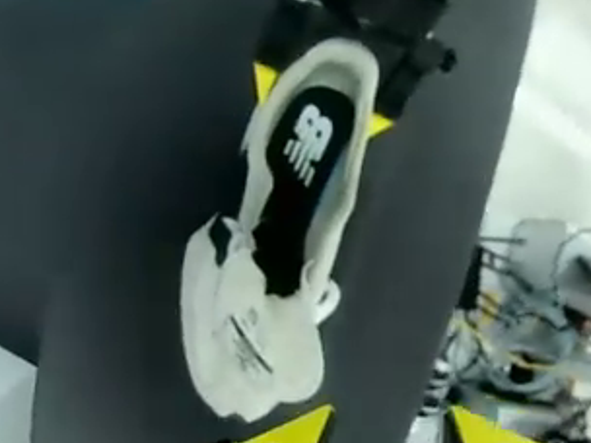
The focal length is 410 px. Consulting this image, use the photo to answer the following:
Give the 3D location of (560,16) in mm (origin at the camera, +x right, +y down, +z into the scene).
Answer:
(1101, -960, 1380)

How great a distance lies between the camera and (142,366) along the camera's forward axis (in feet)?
1.06

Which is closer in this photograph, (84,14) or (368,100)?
(368,100)

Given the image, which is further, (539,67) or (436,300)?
(539,67)

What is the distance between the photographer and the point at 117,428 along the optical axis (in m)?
0.31

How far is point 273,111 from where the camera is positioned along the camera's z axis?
0.28 metres

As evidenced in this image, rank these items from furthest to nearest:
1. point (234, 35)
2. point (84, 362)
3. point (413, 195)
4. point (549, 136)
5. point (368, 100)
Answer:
point (549, 136) > point (413, 195) > point (234, 35) > point (84, 362) > point (368, 100)

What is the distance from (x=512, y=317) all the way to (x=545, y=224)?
1.006ft

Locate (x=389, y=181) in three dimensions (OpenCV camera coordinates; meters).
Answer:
(0.086, -0.037, 0.371)

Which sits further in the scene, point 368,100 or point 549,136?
point 549,136

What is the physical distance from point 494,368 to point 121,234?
42.98 inches

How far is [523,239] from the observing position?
101.8 cm

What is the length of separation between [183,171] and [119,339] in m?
0.15

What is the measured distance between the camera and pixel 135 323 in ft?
1.06

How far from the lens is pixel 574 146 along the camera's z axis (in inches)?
53.56

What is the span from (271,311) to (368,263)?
5.40 inches

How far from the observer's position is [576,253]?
915mm

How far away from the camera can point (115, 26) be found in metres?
0.33

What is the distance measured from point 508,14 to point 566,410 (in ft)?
3.73

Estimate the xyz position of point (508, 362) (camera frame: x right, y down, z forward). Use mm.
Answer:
(608, 414, 1028)

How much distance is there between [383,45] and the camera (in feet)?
0.90

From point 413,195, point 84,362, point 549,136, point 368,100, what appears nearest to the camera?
point 368,100
